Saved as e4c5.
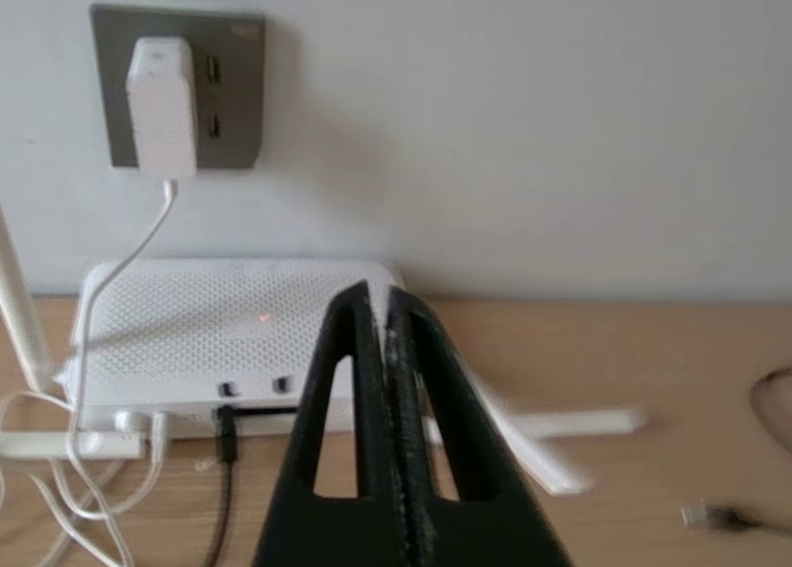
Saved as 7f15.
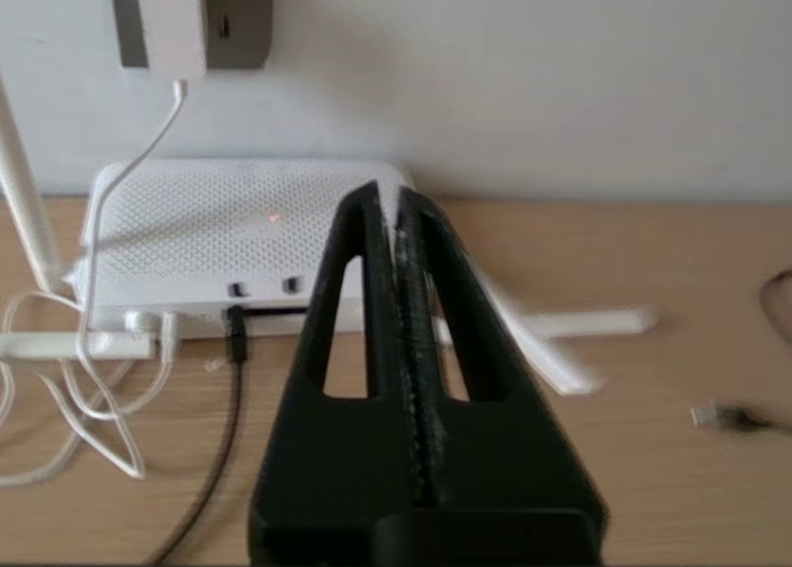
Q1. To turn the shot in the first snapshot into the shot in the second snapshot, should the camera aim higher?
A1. no

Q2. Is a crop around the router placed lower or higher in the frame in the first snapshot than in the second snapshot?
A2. lower

